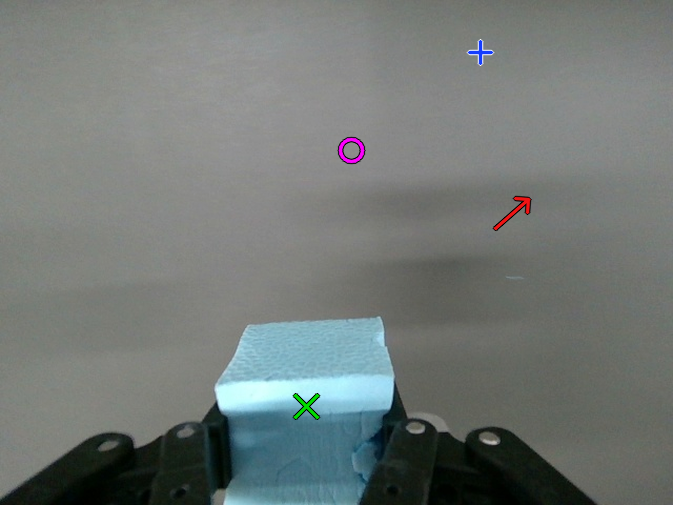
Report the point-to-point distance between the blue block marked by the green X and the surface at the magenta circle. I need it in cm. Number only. 28.0
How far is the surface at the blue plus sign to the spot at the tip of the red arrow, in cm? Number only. 13.9
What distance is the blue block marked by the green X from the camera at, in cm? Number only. 13.1
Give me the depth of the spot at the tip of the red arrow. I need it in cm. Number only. 38.4
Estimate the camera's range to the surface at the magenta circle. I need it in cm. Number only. 37.0
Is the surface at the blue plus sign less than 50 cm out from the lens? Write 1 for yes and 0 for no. 1
